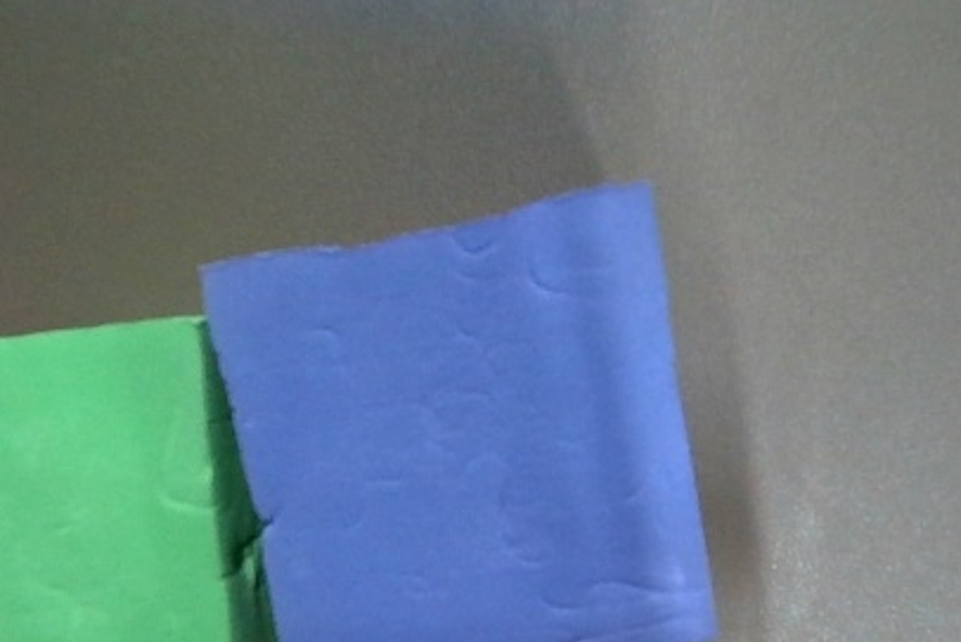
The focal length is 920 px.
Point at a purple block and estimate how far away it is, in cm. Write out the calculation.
Pixel: (460, 420)
Edges: (249, 481), (681, 411)
Apparent span = sqrt((681 - 249)**2 + (481 - 411)**2) = 438 px
Actual span ~ 5.7 cm
Distance from the camera = focal length * actual span / apparent span = 920 * 5.7 / 438 = 12.0 cm
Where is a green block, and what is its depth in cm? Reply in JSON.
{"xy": [50, 602], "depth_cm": 11.4}
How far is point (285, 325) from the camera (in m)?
0.118
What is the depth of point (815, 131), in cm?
17.6
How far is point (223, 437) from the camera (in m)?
0.117
